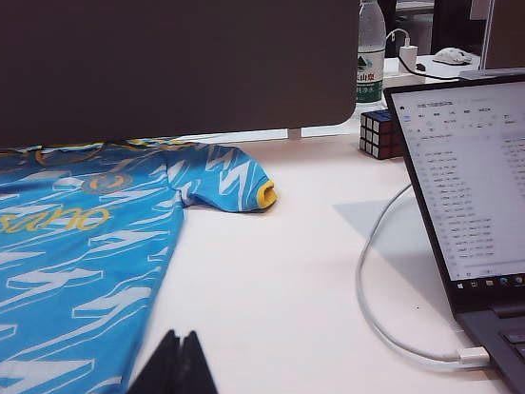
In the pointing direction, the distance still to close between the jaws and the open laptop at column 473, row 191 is 9.7 inches.
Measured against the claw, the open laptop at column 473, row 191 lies right.
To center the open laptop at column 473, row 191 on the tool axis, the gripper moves 8.3 inches to the right and 4.6 inches down.
